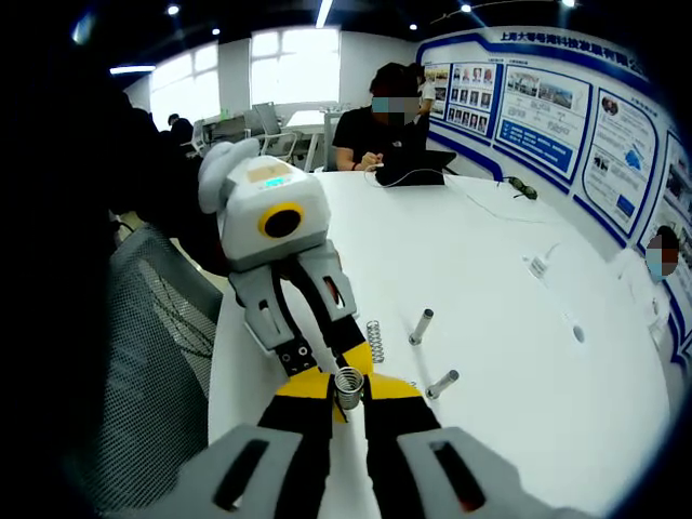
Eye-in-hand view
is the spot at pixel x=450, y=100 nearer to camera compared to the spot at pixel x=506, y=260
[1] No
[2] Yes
1
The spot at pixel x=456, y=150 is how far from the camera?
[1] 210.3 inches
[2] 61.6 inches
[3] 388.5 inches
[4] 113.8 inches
4
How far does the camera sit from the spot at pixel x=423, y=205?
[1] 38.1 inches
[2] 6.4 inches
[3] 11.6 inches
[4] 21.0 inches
4
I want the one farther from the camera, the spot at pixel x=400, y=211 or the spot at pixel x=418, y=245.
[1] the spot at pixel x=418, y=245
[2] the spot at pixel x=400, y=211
2
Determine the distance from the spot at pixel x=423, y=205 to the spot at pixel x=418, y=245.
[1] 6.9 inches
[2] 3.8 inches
1
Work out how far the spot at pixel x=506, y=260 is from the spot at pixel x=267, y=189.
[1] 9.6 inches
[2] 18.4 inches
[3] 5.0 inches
2
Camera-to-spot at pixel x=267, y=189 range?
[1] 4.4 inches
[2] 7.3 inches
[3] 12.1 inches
1
